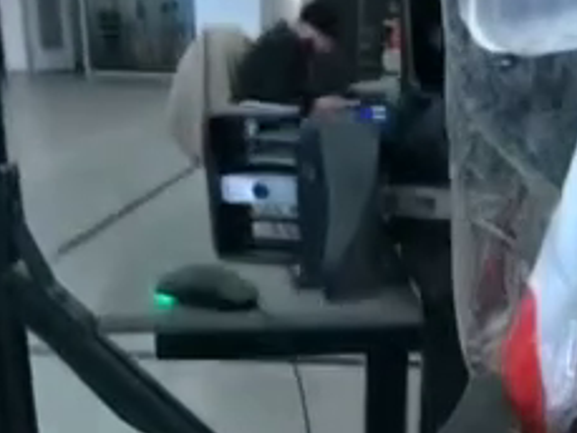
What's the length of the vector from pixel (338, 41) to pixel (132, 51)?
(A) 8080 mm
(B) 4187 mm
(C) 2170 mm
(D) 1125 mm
C
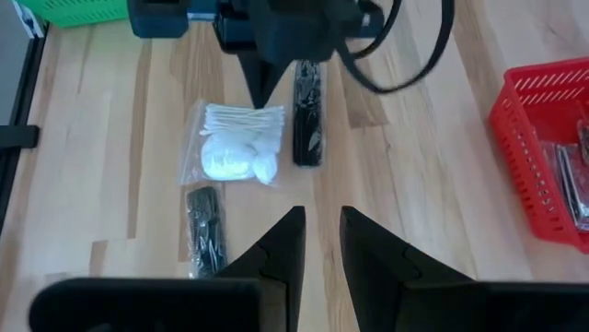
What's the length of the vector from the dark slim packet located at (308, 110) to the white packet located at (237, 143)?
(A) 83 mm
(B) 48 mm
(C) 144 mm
A
